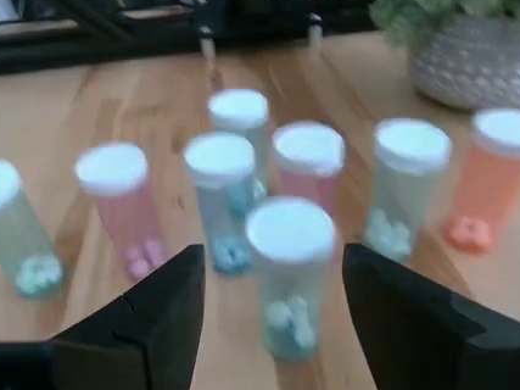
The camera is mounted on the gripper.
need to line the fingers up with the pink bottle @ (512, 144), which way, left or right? Looks like right.
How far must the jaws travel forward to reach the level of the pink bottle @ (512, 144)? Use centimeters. Roughly 4.6 centimeters ahead of the tips.
